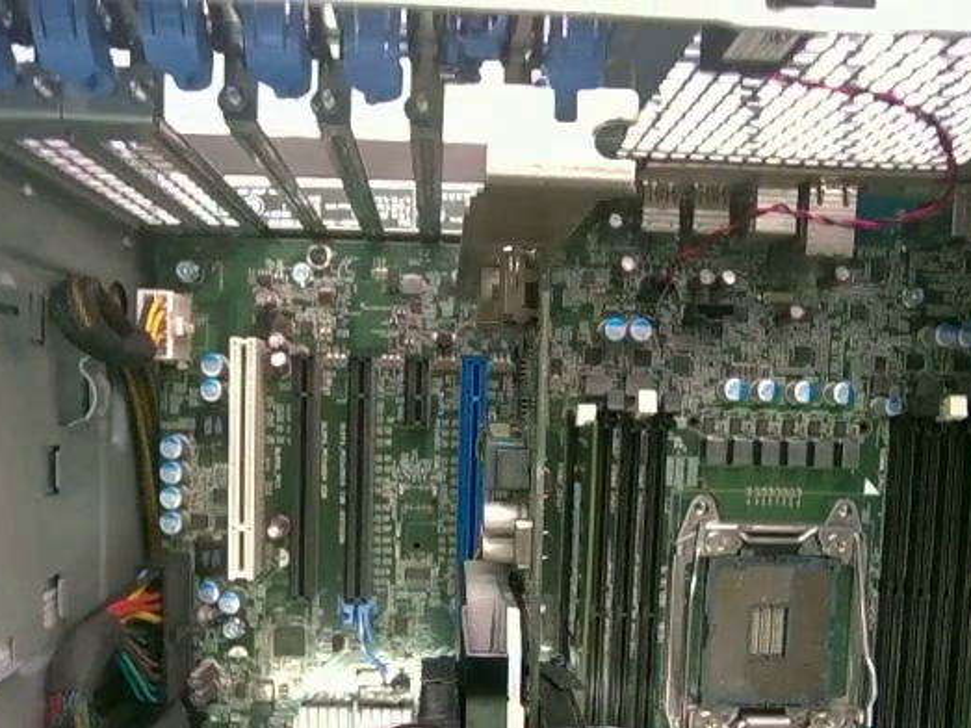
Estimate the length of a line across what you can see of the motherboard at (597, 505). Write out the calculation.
Actual size ≈ 28.8 cm
Endpoints: (163, 491), (933, 517)
Size in pixels = √((933 - 163)² + (517 - 491)²) = 770 px
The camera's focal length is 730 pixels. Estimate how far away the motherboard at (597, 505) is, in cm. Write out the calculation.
Depth = focal length × actual size / size in pixels = 730 × 28.8 / 770 = 27.3 cm
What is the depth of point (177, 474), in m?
0.263
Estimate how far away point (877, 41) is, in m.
0.140
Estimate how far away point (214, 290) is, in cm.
26.7
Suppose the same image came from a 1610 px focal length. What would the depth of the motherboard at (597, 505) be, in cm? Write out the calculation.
Depth = focal length × actual size / size in pixels = 1610 × 28.8 / 770 = 60.2 cm
